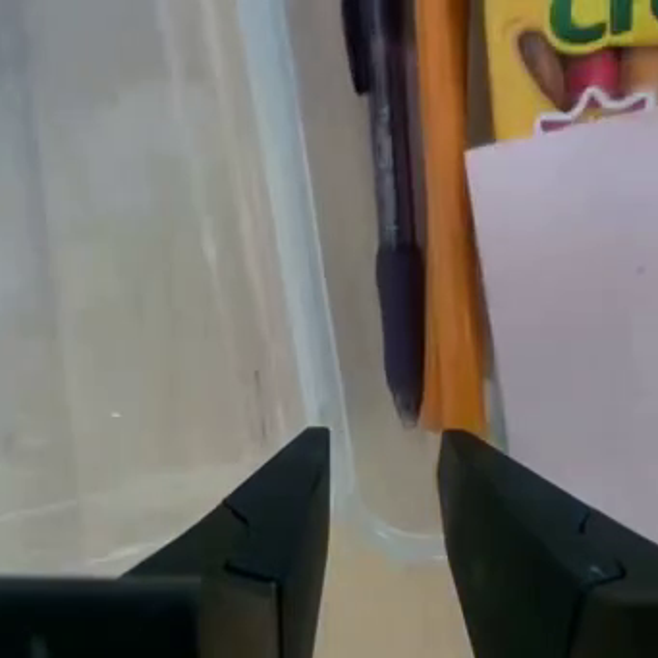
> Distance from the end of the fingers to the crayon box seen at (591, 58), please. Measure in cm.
7
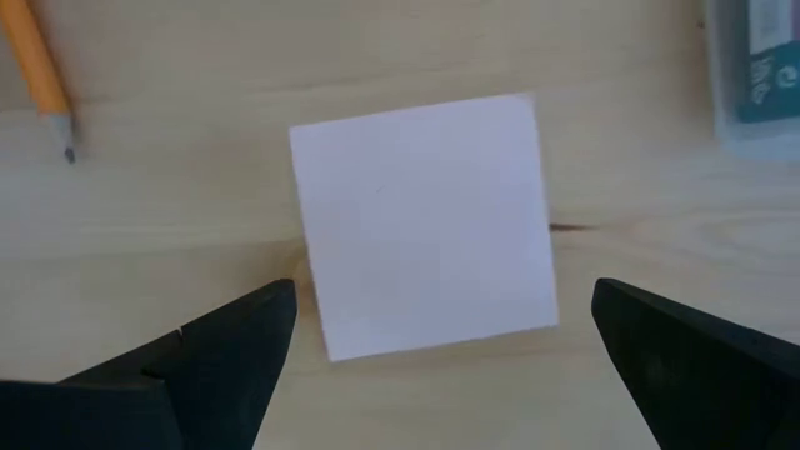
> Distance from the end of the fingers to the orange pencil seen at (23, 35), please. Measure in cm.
15
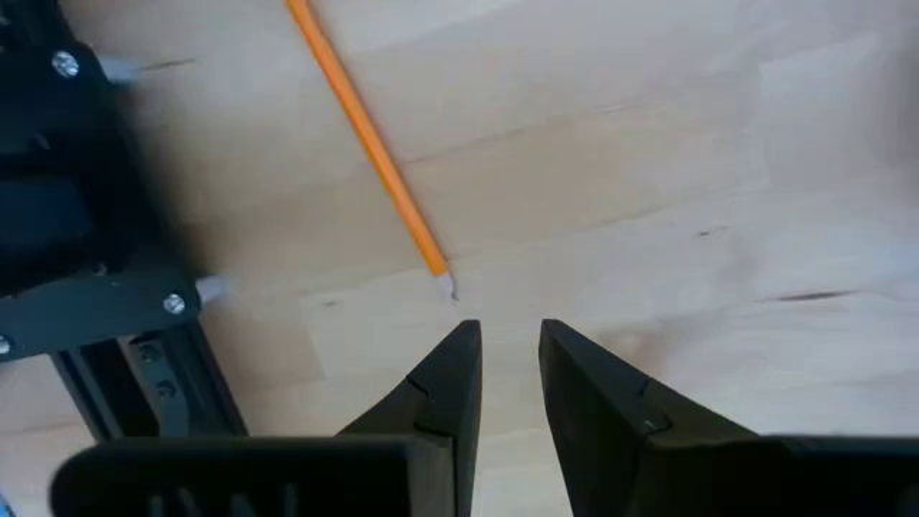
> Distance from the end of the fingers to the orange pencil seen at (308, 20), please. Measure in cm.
16
